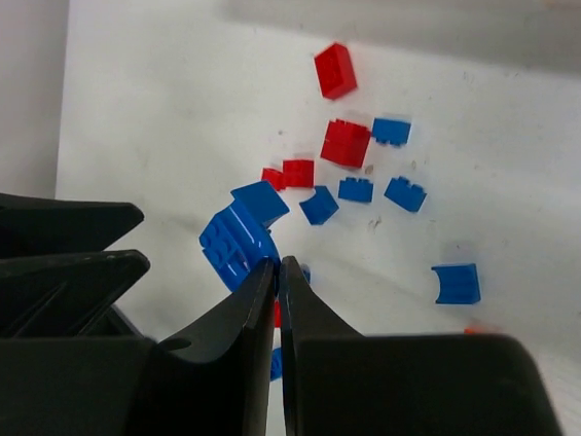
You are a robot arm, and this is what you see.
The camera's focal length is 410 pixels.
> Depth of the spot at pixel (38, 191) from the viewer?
Its depth is about 652 millimeters.
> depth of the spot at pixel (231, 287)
About 157 millimeters.
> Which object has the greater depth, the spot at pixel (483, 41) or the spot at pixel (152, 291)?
I'd go with the spot at pixel (152, 291).
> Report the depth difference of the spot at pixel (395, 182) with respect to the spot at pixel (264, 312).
Something like 93 millimeters.
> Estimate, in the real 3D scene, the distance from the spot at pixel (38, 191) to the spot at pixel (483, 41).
About 690 millimeters apart.
